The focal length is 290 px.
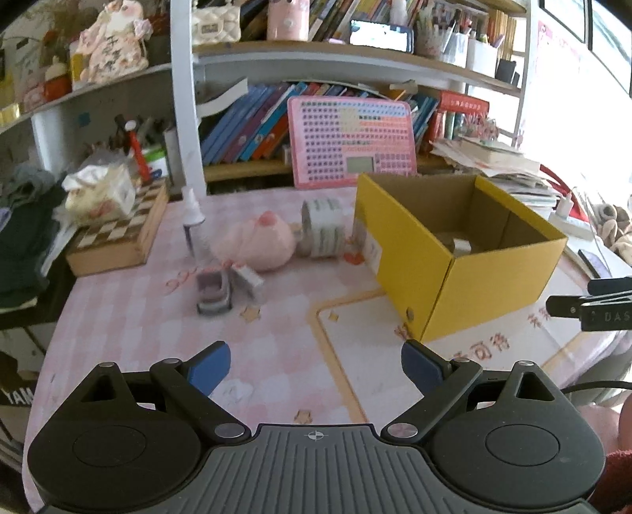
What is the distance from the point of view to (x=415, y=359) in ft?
0.388

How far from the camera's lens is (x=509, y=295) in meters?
0.318

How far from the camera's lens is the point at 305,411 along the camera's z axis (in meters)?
0.248

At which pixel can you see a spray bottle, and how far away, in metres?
(192, 217), 0.366 metres

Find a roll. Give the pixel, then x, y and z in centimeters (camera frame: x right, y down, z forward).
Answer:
[321, 227], at (0.5, -6.0, 37.8)

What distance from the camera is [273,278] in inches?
15.42

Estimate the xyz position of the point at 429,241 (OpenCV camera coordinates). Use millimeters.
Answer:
(108, -30, 270)

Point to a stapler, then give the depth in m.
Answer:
(213,293), 0.318 m

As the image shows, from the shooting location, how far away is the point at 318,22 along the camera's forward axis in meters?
0.497

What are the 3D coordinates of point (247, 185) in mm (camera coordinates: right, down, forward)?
(-171, -214, 684)

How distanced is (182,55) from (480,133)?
32.64 inches

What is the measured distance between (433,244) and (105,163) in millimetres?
654

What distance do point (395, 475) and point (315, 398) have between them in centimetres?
22.8

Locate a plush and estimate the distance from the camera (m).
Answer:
(256, 243), 0.361 m

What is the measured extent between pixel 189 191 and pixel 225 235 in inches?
3.03

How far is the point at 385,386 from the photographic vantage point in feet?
0.889

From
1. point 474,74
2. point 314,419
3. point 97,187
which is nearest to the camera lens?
point 314,419

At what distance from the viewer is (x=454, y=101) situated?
71.8cm

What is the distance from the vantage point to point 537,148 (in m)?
1.095

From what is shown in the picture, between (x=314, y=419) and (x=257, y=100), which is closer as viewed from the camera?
(x=314, y=419)

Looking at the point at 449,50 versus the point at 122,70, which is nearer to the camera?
the point at 122,70
